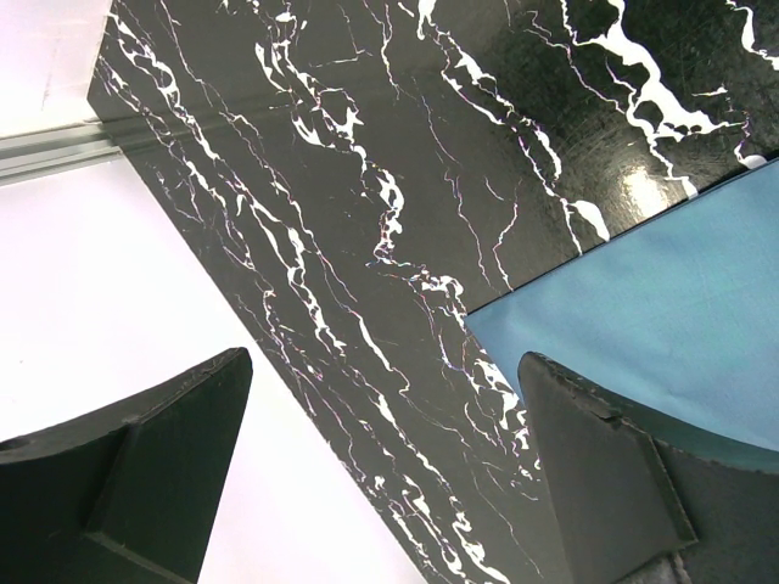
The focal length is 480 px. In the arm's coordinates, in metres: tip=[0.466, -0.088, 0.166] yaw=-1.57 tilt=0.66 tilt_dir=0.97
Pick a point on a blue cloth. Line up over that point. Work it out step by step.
Blue cloth: at (663, 315)
Where the gripper would land: (538, 218)
Offset right in the image ≈ 0.074 m
Offset up in the image ≈ -0.037 m
Image right, in the arm's axes = (cos(yaw), sin(yaw)) = (cos(-1.57), sin(-1.57)) = (0.001, -1.000)
Image up, in the arm's axes = (-sin(yaw), cos(yaw)) = (1.000, 0.001)
Move = offset right × image right + offset up × image up = 0.074 × (0.001, -1.000) + (-0.037) × (1.000, 0.001) = (-0.037, -0.074) m
Target = tip + move = (0.466, -0.088) + (-0.037, -0.074) = (0.429, -0.162) m
Distance to move = √((-0.037)² + (-0.074)²) = 0.083 m
Lined up before moving (within 0.02 m)? 0.083 ≥ 0.02, so no
